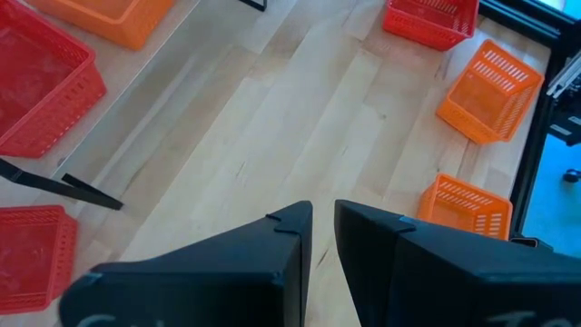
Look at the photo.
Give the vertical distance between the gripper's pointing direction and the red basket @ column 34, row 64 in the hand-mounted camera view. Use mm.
Up 52 mm.
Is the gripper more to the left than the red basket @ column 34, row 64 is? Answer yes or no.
No.
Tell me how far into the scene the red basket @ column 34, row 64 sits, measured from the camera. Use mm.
282 mm.
